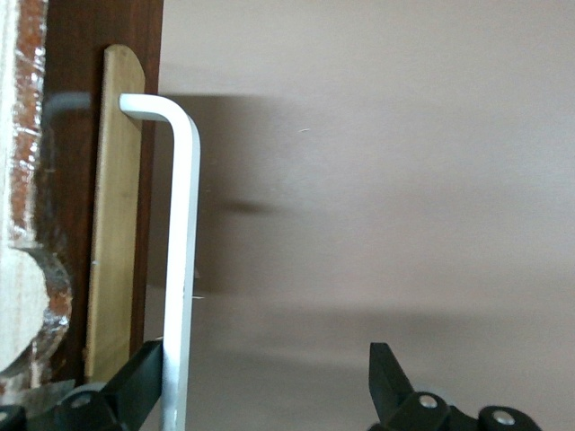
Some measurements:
Report fingertip-to-handle at <183, 269> range.
=> Around 58 millimeters, I'd say.
